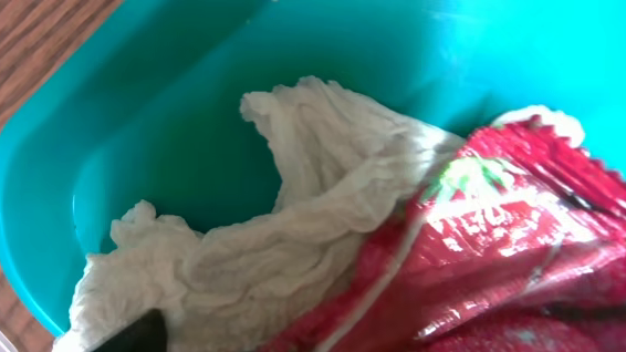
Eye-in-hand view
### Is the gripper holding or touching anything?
Only a blurry dark tip shows at the bottom edge, in front of the white crumpled material, and it isn't clear whether it is touching it.

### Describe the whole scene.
A teal container sits on a brown, striped surface. Inside it are a crumpled white tissue-like piece and a glossy red wrapper with a jagged edge and a bit of green printing. A blurry dark shape pokes in at the bottom edge.

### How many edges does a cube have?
Twelve edges

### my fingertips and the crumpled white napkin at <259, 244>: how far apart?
Approximately 1.0in

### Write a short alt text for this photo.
Close-up of a shiny red wrapper and crumpled white tissue in a teal container.

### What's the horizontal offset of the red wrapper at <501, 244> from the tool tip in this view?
Right 1.7in

